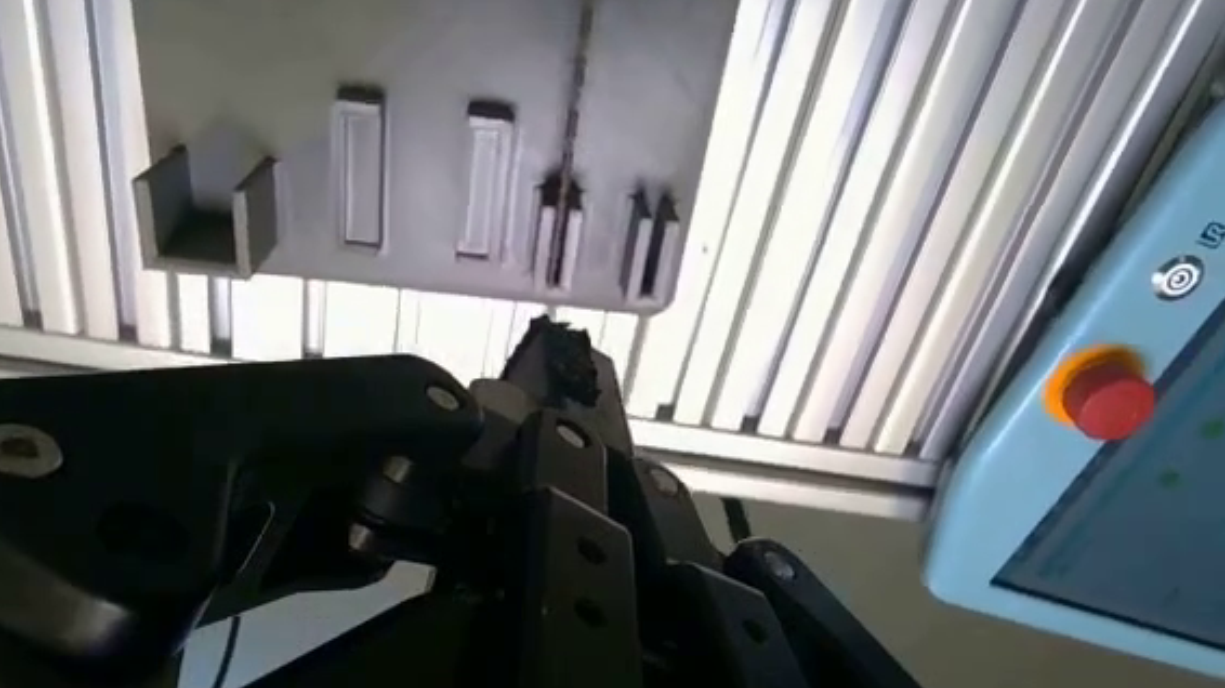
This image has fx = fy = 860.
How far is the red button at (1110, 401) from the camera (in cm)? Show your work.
Physical size ≈ 3.0 cm
Edge pixels: (1080, 371), (1137, 428)
Size in pixels = √((1137 − 1080)² + (428 − 371)²) = 81 px
Depth = focal length × physical size / size in pixels = 860 × 3.0 / 81 = 31.9 cm
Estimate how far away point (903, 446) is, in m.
0.395
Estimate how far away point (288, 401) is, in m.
0.095
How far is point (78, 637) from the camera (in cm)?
6.4
